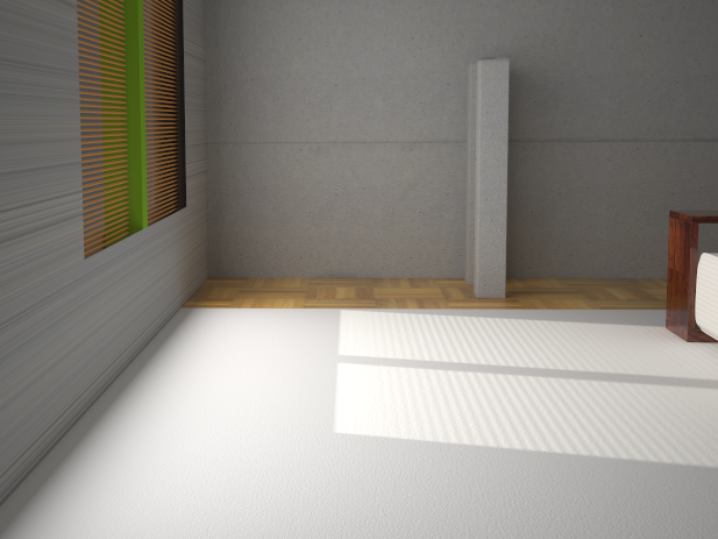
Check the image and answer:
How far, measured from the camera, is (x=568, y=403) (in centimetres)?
467

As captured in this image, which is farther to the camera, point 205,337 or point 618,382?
point 205,337

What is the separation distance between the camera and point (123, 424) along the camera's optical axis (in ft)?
14.0

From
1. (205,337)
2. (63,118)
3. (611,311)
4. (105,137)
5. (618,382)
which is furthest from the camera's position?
(611,311)

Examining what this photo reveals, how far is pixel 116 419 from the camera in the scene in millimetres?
4334

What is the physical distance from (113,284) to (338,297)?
8.79 feet

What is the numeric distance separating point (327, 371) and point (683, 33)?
4.57 meters

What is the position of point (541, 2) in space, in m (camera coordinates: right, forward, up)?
(1.42, 8.03, 2.07)

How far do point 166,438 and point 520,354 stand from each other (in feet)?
7.39

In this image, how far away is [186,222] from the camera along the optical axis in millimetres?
7164

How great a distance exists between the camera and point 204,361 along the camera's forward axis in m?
5.40

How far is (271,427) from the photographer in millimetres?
4247

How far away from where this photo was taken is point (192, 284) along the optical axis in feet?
24.4

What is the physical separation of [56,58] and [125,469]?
1600 millimetres

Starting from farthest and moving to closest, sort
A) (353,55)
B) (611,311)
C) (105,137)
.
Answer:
(353,55)
(611,311)
(105,137)

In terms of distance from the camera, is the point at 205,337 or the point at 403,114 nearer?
the point at 205,337

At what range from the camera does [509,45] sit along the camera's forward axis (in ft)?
26.5

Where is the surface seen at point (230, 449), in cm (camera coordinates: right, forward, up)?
(-49, 396, -69)

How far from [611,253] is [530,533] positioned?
213 inches

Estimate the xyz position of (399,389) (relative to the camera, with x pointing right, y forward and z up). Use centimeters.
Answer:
(19, 488, -56)

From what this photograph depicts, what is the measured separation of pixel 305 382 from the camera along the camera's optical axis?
4987 millimetres

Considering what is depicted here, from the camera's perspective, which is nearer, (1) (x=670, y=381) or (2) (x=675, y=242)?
(1) (x=670, y=381)

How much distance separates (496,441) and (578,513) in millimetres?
759
